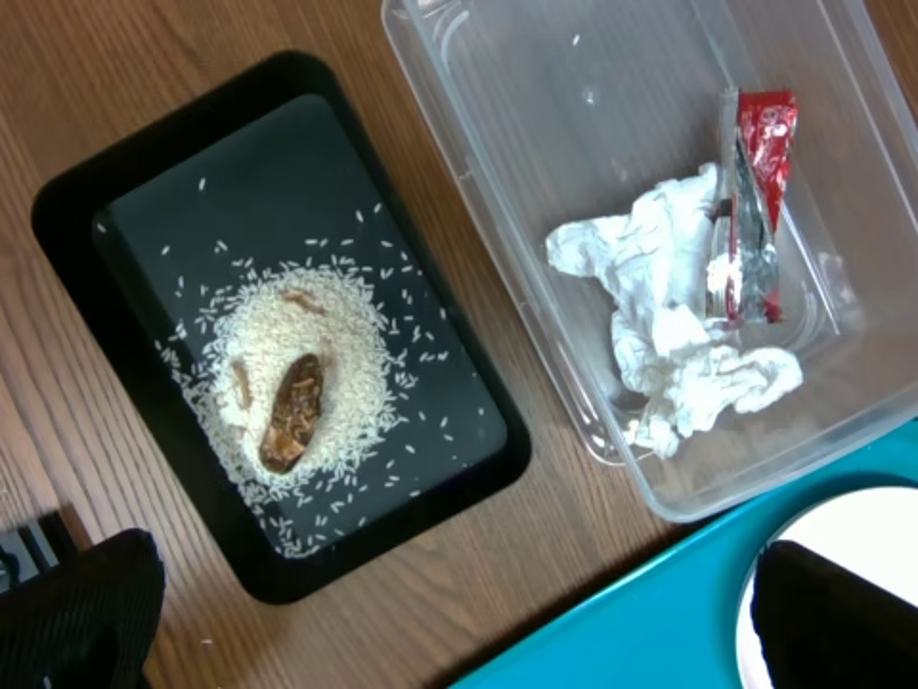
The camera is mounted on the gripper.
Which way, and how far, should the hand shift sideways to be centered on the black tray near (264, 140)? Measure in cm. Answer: Left: 11.7 centimeters.
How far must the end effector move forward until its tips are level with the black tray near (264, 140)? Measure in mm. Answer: Approximately 313 millimeters.
